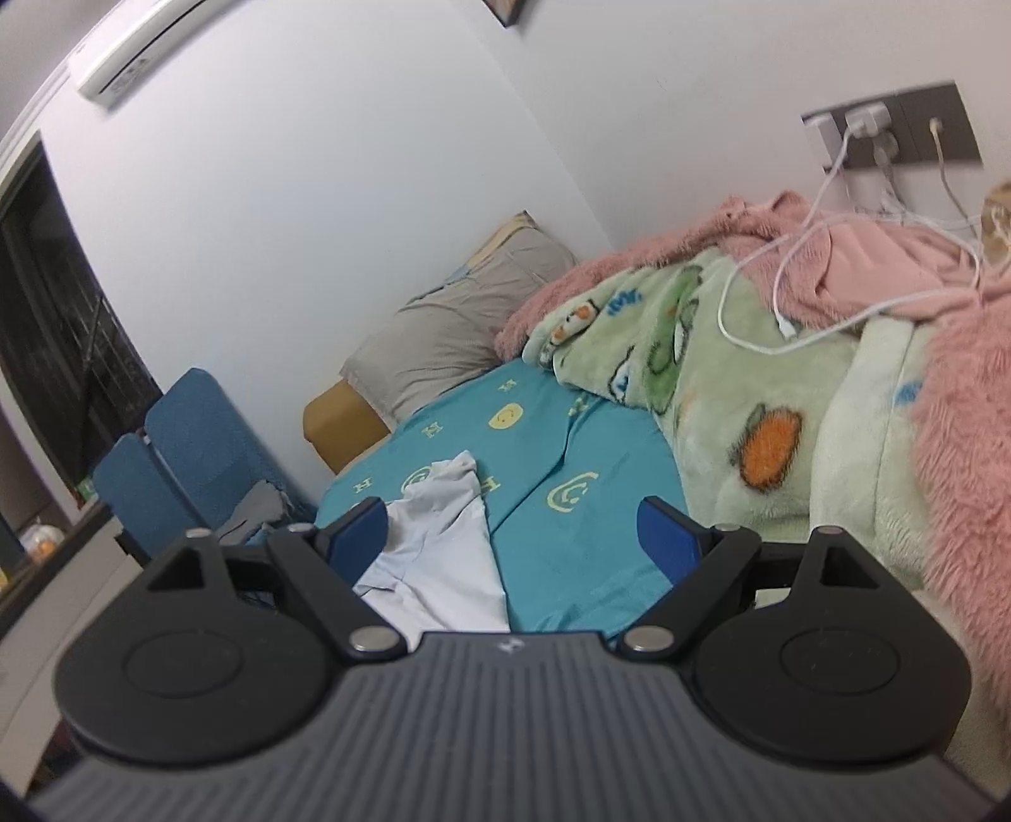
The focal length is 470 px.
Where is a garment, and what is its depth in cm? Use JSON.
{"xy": [433, 578], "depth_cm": 51.9}
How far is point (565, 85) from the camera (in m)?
0.988
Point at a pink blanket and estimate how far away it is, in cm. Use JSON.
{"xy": [851, 267], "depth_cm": 30.1}
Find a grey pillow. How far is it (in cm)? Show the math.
Location: (436, 343)
Endpoints: (361, 396), (571, 254)
Size in the image = √((571 - 361)² + (396 - 254)²) = 254 px
True size ≈ 69.2 cm
Distance from the camera = focal length × true size / size in the image = 470 × 69.2 / 254 = 128.0 cm
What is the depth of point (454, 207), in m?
1.331
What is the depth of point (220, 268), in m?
1.253
